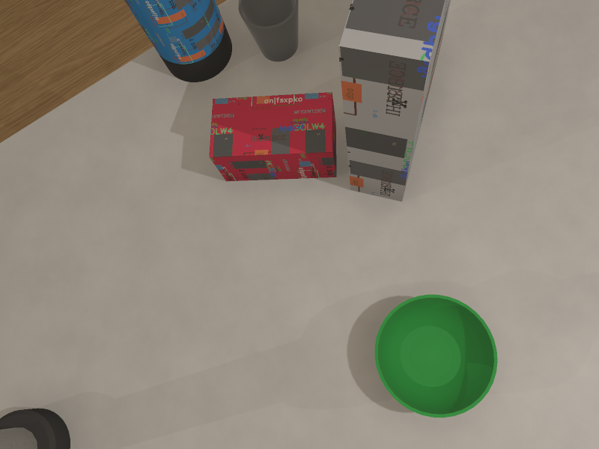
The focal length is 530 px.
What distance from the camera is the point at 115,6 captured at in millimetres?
1865

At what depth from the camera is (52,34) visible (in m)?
1.865

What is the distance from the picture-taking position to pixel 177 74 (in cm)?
64.9

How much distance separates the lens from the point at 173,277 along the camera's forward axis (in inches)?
23.17

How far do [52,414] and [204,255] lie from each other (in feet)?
0.741

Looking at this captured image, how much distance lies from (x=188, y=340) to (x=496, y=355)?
31.1 cm

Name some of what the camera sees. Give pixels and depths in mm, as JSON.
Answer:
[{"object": "bowl", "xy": [436, 355], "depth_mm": 527}, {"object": "cup", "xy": [275, 37], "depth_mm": 592}, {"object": "box", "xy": [274, 137], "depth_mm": 543}]

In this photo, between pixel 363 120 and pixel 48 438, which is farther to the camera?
pixel 48 438

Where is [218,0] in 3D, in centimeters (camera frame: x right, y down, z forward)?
(-28.0, -77.3, 181.8)

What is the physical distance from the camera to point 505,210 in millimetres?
564

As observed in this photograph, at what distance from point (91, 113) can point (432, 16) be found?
1.566 feet

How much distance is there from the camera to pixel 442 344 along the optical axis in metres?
0.530

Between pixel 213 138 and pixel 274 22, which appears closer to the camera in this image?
pixel 213 138

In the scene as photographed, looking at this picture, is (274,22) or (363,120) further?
(274,22)

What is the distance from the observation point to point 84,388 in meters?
0.566

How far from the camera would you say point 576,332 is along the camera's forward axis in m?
0.521

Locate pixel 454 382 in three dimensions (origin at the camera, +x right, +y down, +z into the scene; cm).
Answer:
(15.2, 15.4, 51.5)

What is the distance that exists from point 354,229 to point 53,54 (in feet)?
5.483
